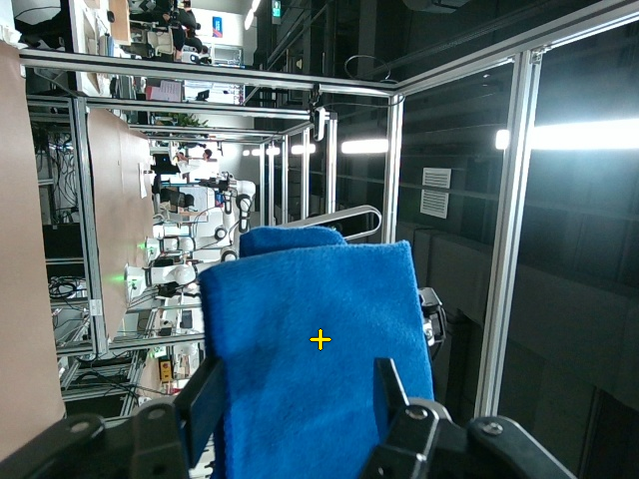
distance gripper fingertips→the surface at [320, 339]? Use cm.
2.5 centimeters
